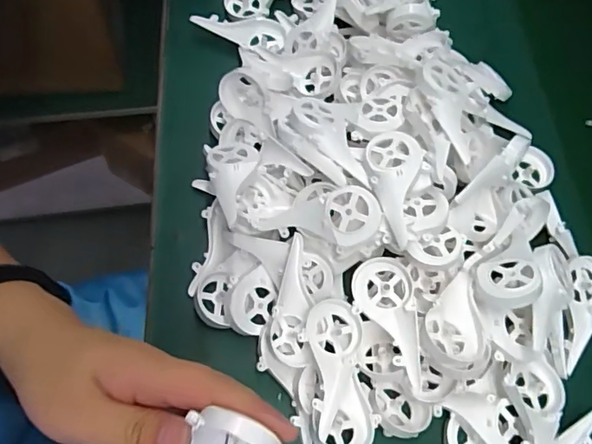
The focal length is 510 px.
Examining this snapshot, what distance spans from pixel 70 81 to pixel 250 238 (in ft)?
1.768

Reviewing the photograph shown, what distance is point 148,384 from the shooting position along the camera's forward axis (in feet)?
0.834

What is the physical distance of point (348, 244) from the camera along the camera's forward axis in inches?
14.75

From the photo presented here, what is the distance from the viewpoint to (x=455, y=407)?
1.231 ft

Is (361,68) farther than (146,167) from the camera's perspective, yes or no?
No

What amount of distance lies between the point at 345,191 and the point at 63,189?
94.6cm

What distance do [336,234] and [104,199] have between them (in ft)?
2.987

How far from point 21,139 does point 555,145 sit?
941mm

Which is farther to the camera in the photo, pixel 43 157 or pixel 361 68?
pixel 43 157

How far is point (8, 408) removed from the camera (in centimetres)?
34.0

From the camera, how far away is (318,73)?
488 mm

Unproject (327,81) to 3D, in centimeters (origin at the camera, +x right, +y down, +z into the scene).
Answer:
(3.0, -13.4, 48.7)

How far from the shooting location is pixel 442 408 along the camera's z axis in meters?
0.377

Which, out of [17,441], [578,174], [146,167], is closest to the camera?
[17,441]

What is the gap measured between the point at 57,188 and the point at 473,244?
3.261ft

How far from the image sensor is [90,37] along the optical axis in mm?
745

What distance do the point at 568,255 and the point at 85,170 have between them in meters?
1.028

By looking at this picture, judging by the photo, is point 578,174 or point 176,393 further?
point 578,174

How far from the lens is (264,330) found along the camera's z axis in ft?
1.251

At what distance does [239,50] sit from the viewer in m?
0.513

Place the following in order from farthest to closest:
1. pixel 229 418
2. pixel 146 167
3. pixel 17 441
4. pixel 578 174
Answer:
pixel 146 167 > pixel 578 174 > pixel 17 441 > pixel 229 418

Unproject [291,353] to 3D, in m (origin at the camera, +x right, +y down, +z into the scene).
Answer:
(-0.003, 0.099, 0.383)

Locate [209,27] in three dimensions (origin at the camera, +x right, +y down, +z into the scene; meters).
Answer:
(-0.088, -0.197, 0.516)
